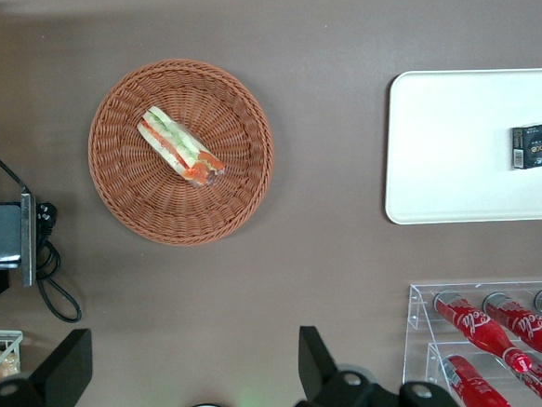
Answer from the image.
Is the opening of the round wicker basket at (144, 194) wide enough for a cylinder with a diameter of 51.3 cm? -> no
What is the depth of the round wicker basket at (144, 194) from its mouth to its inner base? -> 4.2 cm
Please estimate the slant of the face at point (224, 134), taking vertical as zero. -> 87°
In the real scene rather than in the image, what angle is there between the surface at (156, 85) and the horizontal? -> 53°
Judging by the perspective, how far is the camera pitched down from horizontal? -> 76°
